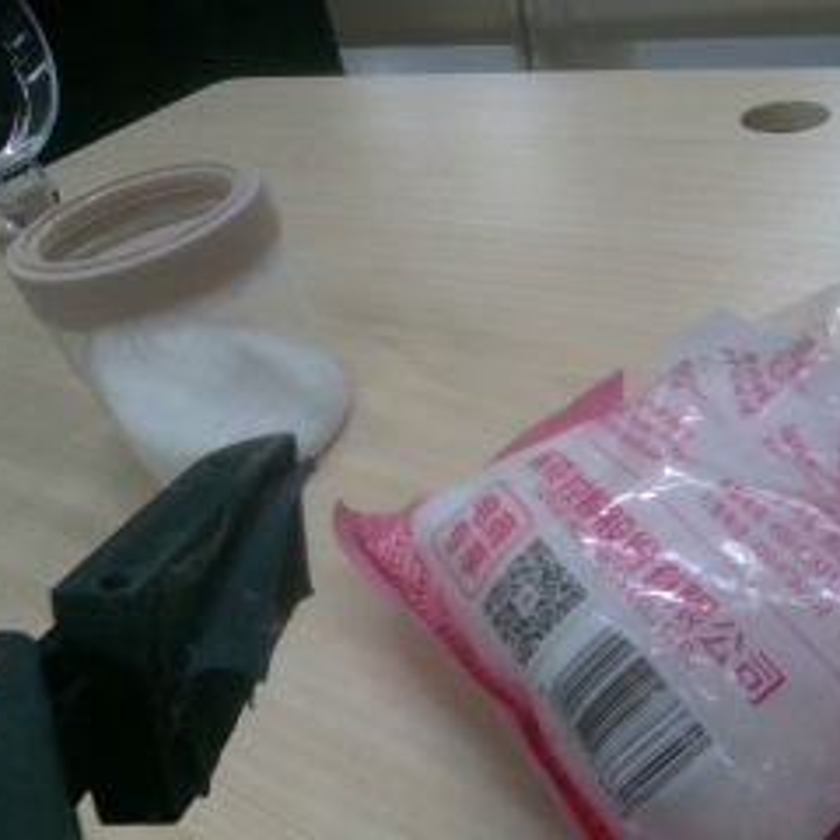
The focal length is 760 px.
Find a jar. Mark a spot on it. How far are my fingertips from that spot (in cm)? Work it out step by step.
Where the fingertips would meet: at (584, 465), depth ≈ 11.2 cm
Jar: at (152, 274), depth ≈ 20.9 cm
Forward = object depth - fingertip depth = 20.9 - 11.2 = 9.7 cm
Right of the fingertips ≈ -11.1 cm
Down from the fingertips ≈ -4.7 cm
Total distance = √(forward² + right² + down²) = √(9.7² + (-11.1)² + (-4.7)²) = 15.5 cm
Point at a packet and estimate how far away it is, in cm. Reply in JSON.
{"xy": [642, 572], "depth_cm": 15.2}
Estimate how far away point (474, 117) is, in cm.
52.3
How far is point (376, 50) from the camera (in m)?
2.020
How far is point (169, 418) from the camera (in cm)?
24.0
